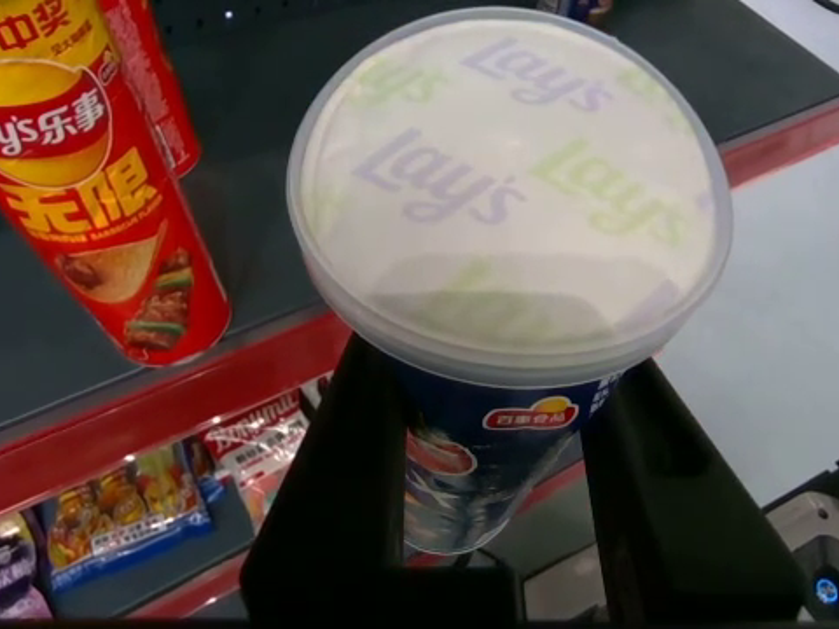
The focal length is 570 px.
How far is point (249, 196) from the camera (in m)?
0.381
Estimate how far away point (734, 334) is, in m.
1.484
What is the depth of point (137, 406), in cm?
30.3
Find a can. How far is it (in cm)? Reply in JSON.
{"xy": [4, 69], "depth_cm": 16.1}
